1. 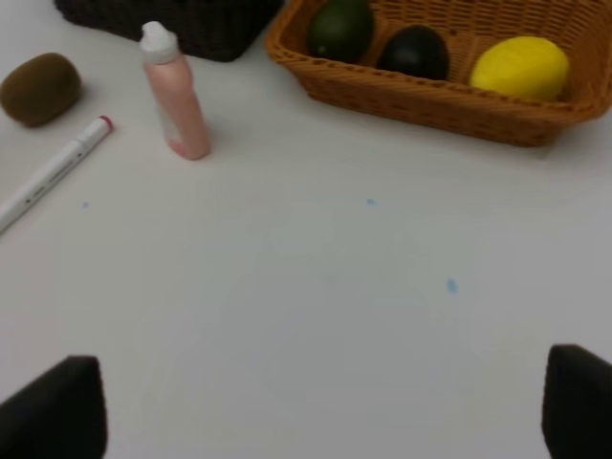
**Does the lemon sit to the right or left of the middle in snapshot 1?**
right

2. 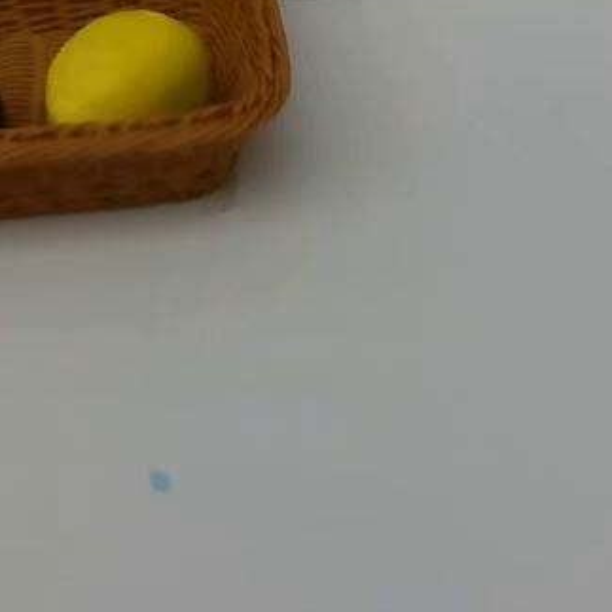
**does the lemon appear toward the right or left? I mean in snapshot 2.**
left

